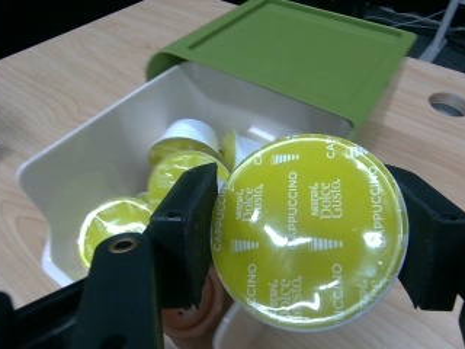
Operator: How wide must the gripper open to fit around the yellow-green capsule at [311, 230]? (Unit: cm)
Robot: 5.1
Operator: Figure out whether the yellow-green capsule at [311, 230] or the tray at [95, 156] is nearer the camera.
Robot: yellow-green capsule
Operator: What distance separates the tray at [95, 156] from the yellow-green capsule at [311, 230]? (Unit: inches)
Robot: 6.5
